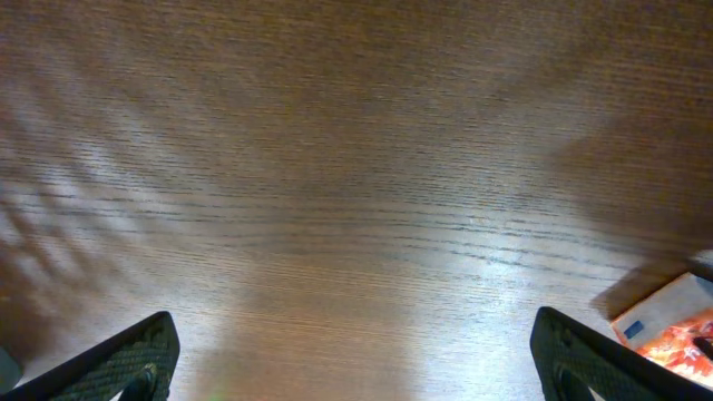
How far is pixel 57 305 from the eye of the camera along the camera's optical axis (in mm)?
236

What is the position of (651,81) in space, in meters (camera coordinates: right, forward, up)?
(0.115, 0.140, 0.046)

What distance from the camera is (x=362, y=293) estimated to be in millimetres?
214

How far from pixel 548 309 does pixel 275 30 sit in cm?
12.9

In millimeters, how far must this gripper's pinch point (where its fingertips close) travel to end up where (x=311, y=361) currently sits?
184

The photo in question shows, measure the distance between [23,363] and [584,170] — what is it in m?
0.404

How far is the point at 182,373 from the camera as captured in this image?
0.904ft

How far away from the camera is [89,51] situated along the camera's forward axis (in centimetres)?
14.4

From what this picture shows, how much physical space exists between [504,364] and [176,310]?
0.733 feet

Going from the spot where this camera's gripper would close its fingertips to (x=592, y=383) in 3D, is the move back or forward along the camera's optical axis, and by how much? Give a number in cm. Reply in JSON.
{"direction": "back", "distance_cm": 2.3}

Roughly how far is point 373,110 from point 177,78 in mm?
82

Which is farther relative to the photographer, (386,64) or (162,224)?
(162,224)

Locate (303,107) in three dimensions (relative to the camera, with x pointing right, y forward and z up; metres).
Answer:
(-0.023, 0.152, 0.039)

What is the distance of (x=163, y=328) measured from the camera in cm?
8.8

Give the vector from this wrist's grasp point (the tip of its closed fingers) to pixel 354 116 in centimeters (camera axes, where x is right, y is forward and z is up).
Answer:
(0.0, 5.8, 7.0)

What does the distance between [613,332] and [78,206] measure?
0.319 metres

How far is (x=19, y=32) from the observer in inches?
5.54

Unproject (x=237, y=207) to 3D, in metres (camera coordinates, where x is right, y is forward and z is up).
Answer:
(-0.060, 0.183, -0.003)

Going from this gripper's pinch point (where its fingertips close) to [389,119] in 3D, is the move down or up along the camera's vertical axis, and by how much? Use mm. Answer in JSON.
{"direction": "up", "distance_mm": 68}

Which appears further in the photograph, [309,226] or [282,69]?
[309,226]

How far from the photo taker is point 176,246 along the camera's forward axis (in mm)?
200

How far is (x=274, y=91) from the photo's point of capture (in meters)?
0.149

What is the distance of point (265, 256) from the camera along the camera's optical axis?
0.202 m

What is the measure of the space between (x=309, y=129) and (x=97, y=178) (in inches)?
4.38

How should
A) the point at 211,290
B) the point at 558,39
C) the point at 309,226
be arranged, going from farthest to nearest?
the point at 211,290
the point at 309,226
the point at 558,39

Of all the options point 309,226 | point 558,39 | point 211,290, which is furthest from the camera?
point 211,290
